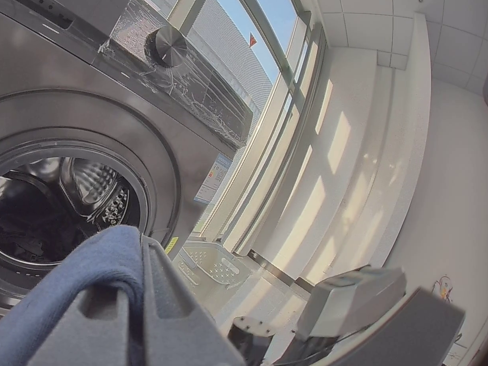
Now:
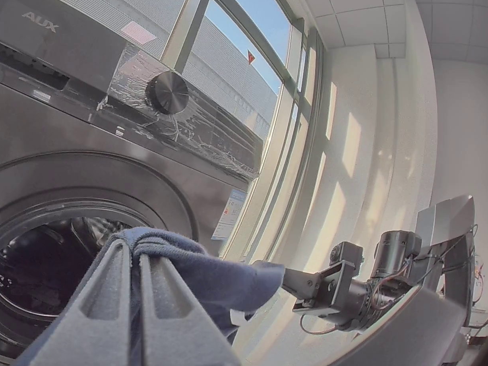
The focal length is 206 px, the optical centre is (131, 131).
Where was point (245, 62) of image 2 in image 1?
[245, 46]
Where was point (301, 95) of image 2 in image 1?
[296, 86]
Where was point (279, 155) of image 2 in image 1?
[267, 141]
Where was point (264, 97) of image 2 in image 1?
[260, 83]
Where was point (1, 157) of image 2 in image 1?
[1, 89]
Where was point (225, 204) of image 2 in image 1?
[210, 166]
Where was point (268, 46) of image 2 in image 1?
[271, 33]
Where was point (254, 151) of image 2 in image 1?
[244, 121]
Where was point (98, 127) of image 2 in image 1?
[98, 70]
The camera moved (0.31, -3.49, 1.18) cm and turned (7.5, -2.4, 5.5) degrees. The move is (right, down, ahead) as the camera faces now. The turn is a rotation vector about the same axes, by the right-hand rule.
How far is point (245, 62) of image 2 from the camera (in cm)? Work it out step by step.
Same point in image 1: (245, 46)
Lens distortion: too large to triangulate
Depth ≈ 155.9 cm
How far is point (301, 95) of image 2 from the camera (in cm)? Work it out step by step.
Same point in image 1: (296, 86)
Lens distortion: too large to triangulate
Depth ≈ 184.9 cm
